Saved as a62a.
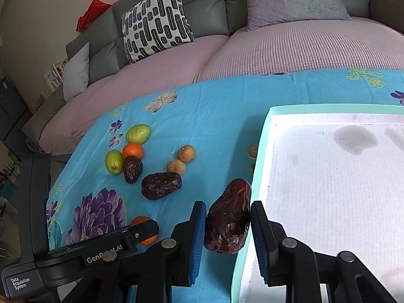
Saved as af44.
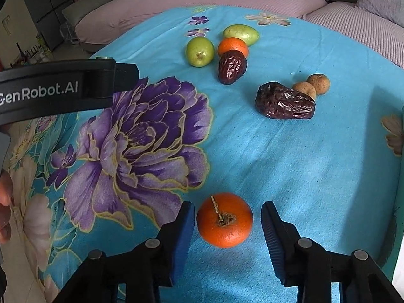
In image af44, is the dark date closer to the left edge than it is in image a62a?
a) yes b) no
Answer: b)
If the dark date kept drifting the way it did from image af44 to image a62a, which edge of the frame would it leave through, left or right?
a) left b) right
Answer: a)
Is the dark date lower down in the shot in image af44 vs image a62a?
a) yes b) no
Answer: b)
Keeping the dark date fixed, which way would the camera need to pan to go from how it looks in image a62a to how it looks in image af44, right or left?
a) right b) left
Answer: b)
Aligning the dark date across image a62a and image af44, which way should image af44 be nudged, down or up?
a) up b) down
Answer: b)
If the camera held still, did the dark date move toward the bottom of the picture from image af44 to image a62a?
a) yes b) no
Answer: a)
